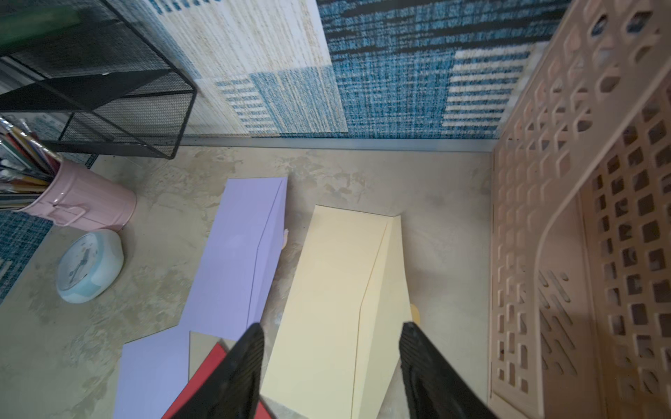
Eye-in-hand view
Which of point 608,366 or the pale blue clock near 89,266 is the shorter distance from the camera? Point 608,366.
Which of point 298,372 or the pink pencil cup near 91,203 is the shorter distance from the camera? Point 298,372.
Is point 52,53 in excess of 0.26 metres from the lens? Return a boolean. True
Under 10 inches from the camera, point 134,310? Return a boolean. False
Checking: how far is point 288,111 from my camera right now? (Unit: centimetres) About 38.3 centimetres.
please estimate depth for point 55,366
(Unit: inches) About 14.0 inches.
